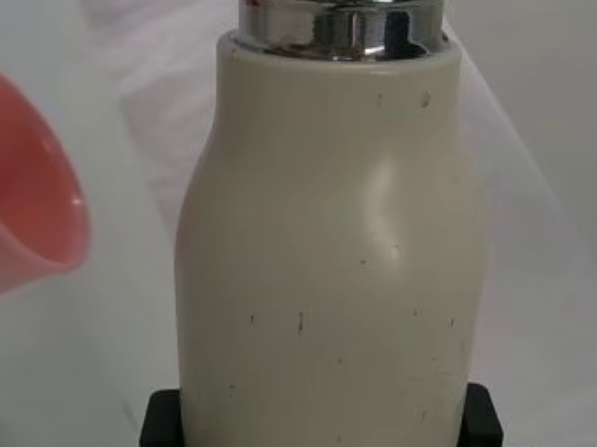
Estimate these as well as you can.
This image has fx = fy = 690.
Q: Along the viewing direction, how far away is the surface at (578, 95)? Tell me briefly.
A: Close to 74 cm.
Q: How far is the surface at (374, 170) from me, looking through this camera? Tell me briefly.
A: Around 12 cm.
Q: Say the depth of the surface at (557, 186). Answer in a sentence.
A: Its depth is about 75 cm.
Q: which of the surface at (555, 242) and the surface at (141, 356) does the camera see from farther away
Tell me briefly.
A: The surface at (555, 242), I'd say.
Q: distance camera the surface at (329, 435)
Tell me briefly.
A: Looks like 14 cm.
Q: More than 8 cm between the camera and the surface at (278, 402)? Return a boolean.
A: true
